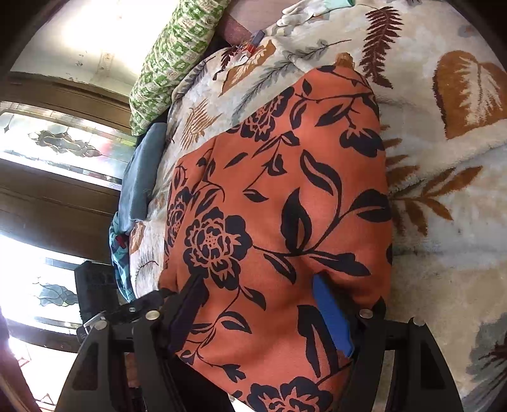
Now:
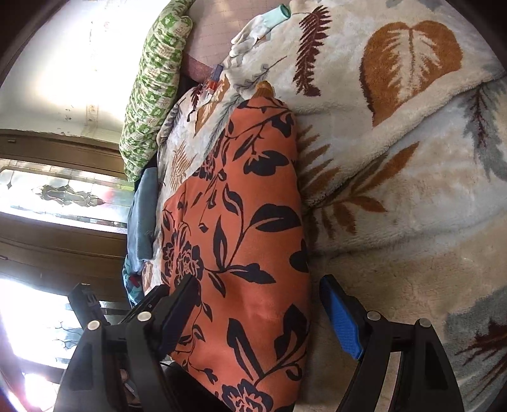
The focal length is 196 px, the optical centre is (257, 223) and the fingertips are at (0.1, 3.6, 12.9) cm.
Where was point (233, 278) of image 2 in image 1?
[314, 265]
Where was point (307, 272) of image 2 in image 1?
[392, 267]
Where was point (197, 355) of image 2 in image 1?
[217, 348]
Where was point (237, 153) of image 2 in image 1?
[323, 120]
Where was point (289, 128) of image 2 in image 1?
[378, 111]
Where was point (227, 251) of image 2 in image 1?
[311, 233]
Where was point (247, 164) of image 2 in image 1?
[345, 136]
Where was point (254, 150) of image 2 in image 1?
[353, 123]
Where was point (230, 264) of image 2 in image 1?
[314, 249]
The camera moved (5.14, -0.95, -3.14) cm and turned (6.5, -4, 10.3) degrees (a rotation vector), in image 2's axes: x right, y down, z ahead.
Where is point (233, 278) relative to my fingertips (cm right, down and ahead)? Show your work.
In image 1: (314, 265)
Lens distortion: small
Without the rotation = (314, 265) rotated by (-6.5, 4, -10.3) degrees = (340, 277)
Disparity in x = 340 - 233 = 107 px
Pixels from centre = 340 - 257 = 83 px
Depth = (focal length × move right - pixels from centre × move ahead) / disparity = (196 × 5.14 - 83 × (-3.14)) / 107 = (1007.44 - (-260.62)) / 107 = 1268.06 / 107 = 11.9 cm
Right of the camera = (x - centre x) × depth / focal length = (233 - 257) × 11.9 / 196 = -1.5 cm
Down from the camera = (y - centre y) × depth / focal length = (278 - 223) × 11.9 / 196 = 3.3 cm
From the fingertips = (right, down, depth) - fingertips = (-1.5, 3.3, 11.9) - (0.1, 3.6, 12.9) = (-1.6, -0.3, -1.0) cm
If I closed now, would that point be between the fingertips? yes
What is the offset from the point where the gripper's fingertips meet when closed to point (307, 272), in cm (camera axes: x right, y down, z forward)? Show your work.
In image 1: (392, 267)
Lens distortion: too large to triangulate
Depth ≈ 11.0 cm
Right of the camera ≈ 2.9 cm
Down from the camera ≈ 2.9 cm
From the fingertips = (right, down, depth) - fingertips = (2.9, 2.9, 11.0) - (0.1, 3.6, 12.9) = (2.8, -0.7, -1.9) cm
If I closed now, would that point be between the fingertips? maybe
